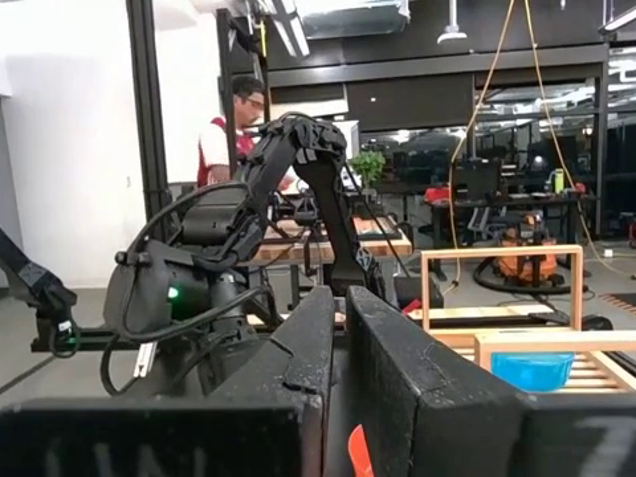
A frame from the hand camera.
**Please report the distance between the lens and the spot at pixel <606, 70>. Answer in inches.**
Approx. 169 inches

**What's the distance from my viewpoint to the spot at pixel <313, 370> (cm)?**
Approx. 7 centimeters

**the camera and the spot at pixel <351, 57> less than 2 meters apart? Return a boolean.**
False

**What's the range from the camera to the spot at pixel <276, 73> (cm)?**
Approx. 464 centimeters

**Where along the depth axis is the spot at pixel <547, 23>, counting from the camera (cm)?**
Approx. 432 centimeters

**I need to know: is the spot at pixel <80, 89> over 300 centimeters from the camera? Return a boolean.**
True

